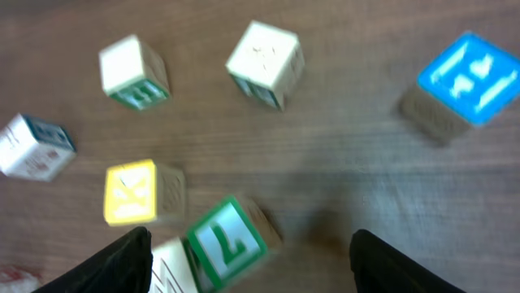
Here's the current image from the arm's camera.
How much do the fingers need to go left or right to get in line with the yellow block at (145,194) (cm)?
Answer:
About 5.7 cm left, I think.
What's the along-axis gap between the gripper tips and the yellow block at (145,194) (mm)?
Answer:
Approx. 39 mm.
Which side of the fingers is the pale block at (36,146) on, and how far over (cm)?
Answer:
14.4 cm left or so.
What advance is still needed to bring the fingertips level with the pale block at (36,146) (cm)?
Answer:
About 8.2 cm, forward only.
